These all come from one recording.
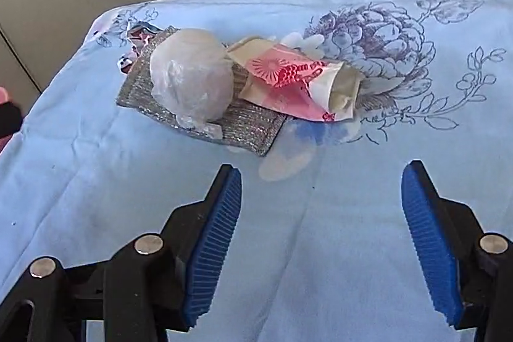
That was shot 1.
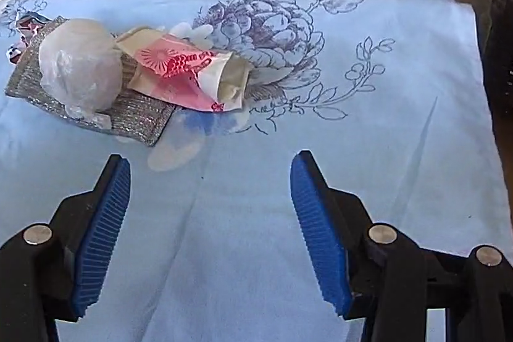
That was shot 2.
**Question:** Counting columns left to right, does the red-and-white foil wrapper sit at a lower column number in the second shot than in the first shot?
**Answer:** yes

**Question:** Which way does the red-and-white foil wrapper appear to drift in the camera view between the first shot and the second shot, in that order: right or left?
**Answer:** left

